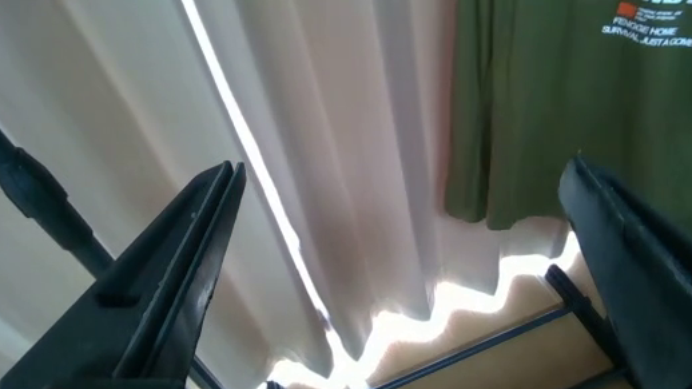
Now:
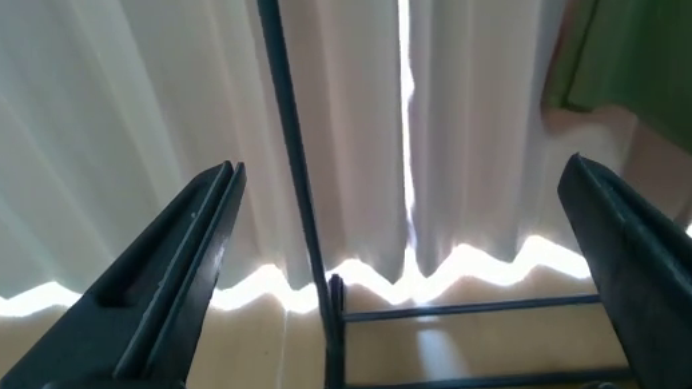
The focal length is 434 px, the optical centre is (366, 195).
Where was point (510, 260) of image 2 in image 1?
[427, 317]
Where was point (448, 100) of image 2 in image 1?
[331, 228]
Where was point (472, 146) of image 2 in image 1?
[365, 248]
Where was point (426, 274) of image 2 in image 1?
[356, 357]
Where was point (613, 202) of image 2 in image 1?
on the gripper
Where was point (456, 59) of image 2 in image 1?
[328, 195]
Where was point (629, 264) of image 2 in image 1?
on the gripper
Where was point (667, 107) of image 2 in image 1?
[524, 207]
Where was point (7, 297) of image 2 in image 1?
out of view
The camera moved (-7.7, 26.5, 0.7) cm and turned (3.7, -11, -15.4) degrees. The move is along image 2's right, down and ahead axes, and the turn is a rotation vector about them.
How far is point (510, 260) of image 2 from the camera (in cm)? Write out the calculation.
Match in image 1: (427, 317)
Lens distortion: small
Without the rotation = (427, 317) rotated by (-3.7, 11, 15.4) degrees = (475, 377)
Disparity in y = 377 − 260 = 117 px
Pixels from centre = 377 − 195 = 182 px
Depth = (focal length × move down − pixels from centre × move ahead) / disparity = (434 × 26.5 − 182 × 0.7) / 117 = (11501 − 127.4) / 117 = 11373.6 / 117 = 97.2 cm
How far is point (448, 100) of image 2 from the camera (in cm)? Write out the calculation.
Match in image 1: (331, 228)
Lens distortion: small
Without the rotation = (331, 228) rotated by (-3.7, 11, 15.4) degrees = (402, 257)
Disparity in y = 257 − 100 = 157 px
Pixels from centre = 257 − 195 = 62 px
Depth = (focal length × move down − pixels from centre × move ahead) / disparity = (434 × 26.5 − 62 × 0.7) / 157 = (11501 − 43.4) / 157 = 11457.6 / 157 = 73.0 cm
